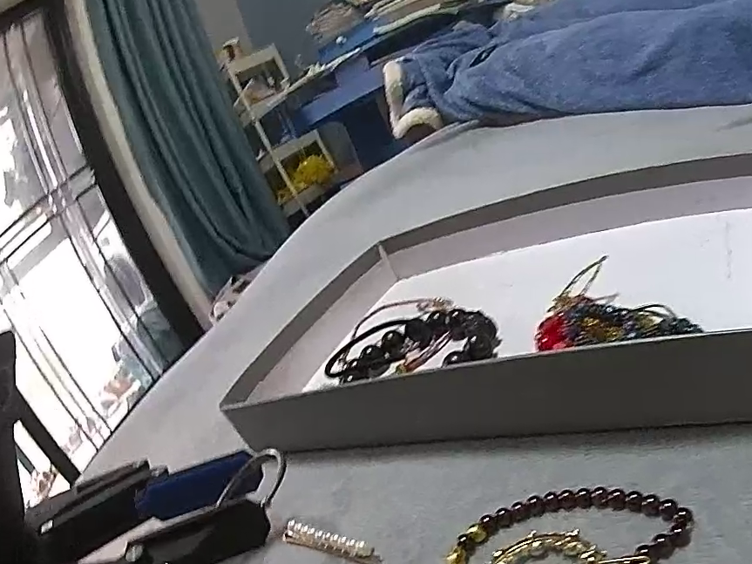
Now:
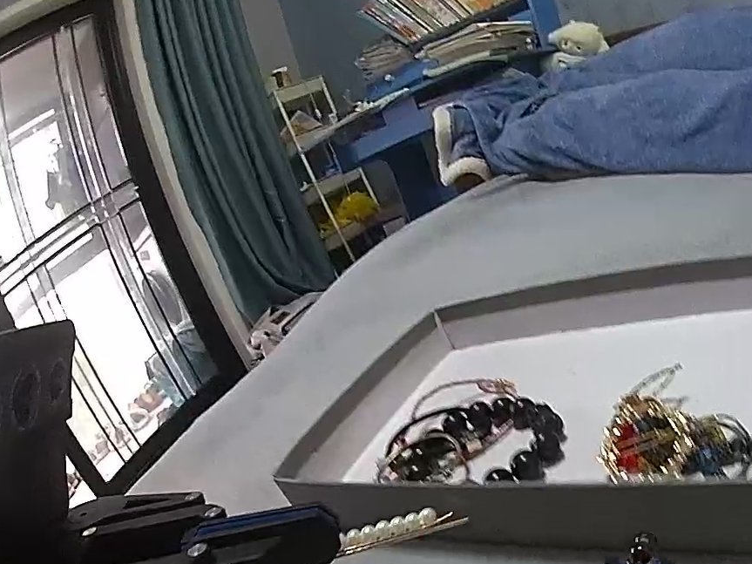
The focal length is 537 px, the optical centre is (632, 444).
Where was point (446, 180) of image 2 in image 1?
[398, 133]
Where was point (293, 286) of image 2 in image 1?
[252, 254]
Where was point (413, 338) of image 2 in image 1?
[357, 271]
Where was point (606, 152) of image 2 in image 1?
[556, 93]
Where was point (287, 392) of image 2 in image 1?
[242, 342]
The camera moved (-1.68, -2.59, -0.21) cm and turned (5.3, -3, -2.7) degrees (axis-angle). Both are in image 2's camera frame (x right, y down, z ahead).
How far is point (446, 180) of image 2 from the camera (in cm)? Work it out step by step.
In image 1: (398, 133)
Lens distortion: too large to triangulate
Depth by eye: about 96.9 cm
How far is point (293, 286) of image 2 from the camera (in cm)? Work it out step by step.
In image 1: (252, 254)
Lens distortion: too large to triangulate
Depth by eye: about 170.8 cm
